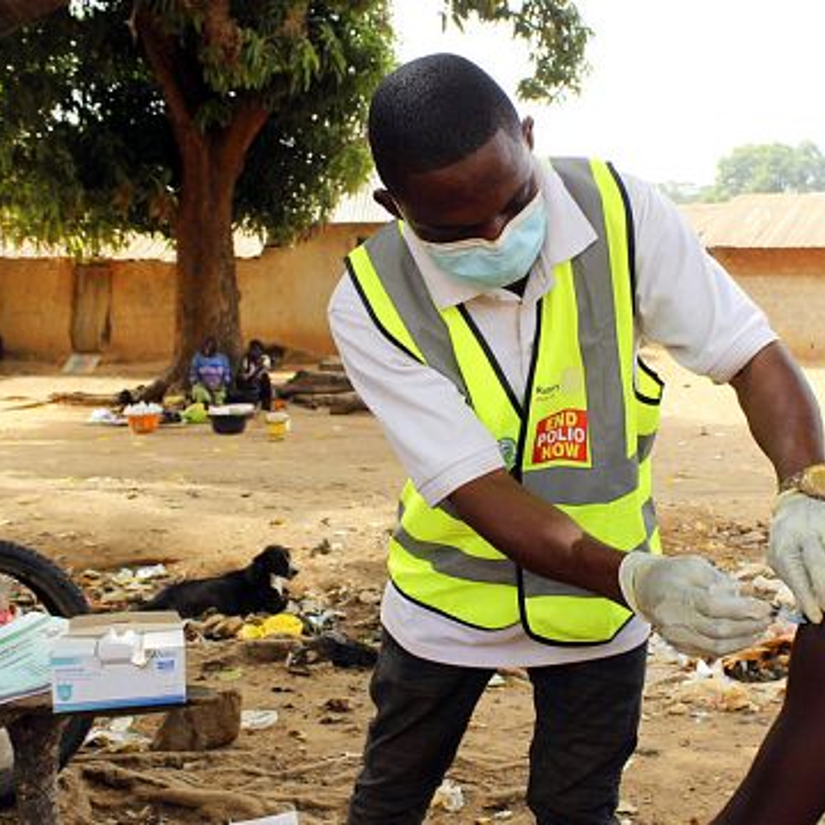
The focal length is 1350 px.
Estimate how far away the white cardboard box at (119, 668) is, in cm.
227.9
